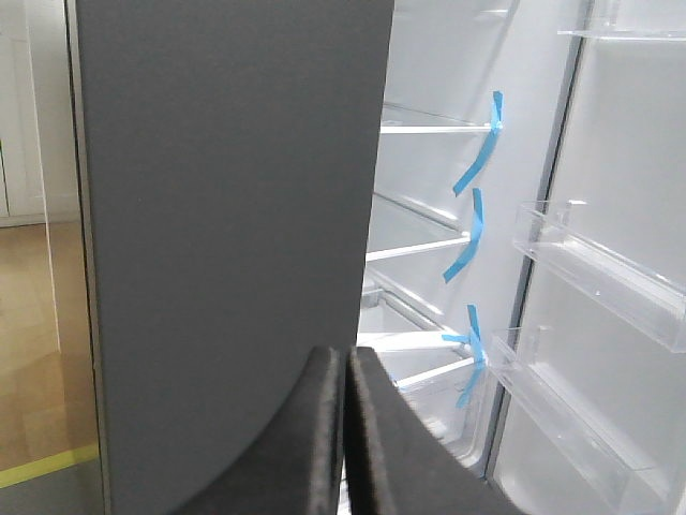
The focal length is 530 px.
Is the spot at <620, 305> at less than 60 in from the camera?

yes

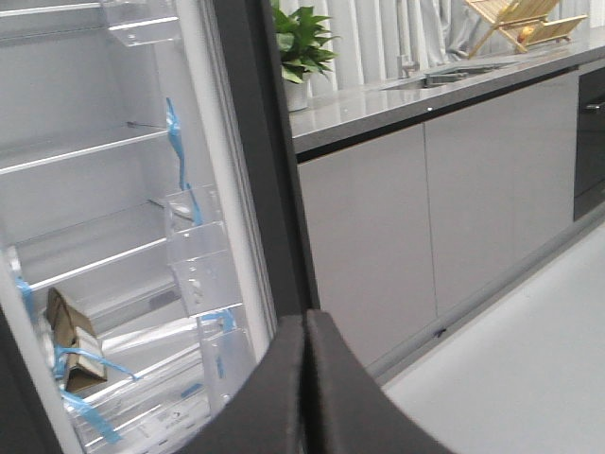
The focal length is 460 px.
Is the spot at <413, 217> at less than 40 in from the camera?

no

